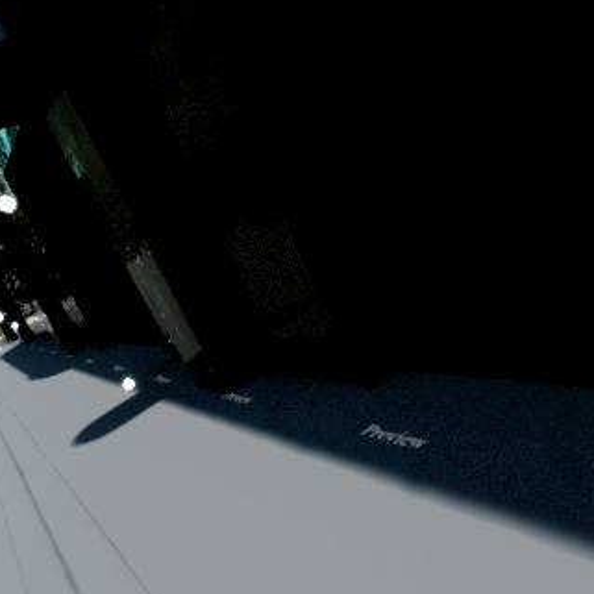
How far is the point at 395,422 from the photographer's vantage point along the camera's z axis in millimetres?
4432

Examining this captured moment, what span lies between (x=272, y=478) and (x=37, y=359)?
14982mm

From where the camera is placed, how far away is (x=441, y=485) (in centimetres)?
350

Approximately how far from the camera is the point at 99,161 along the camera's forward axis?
6189 mm

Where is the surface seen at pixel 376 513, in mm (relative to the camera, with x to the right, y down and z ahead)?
(456, 1284, 3493)

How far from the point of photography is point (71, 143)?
6.59 m

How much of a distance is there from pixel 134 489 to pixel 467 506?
3.28m

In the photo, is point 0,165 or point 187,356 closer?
point 187,356

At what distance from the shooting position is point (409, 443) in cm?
409

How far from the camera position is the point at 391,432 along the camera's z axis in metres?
4.34

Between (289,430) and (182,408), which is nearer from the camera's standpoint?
(289,430)

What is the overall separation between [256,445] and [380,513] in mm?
1822

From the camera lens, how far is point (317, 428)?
4.88 metres

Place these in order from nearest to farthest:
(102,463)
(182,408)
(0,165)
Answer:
(102,463) < (182,408) < (0,165)

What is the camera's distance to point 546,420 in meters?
3.67

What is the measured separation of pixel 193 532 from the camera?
4179 millimetres

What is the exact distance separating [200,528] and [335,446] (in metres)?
1.15

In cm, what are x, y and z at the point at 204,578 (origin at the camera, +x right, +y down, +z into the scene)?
(-59, 177, 362)

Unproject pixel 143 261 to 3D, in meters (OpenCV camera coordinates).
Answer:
(-1.78, -0.38, 6.68)

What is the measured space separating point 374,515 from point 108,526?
2.56 m

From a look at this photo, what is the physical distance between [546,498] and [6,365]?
2020 cm

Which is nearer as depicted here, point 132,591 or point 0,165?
point 132,591

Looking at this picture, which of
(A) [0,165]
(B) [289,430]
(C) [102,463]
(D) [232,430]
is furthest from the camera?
(A) [0,165]
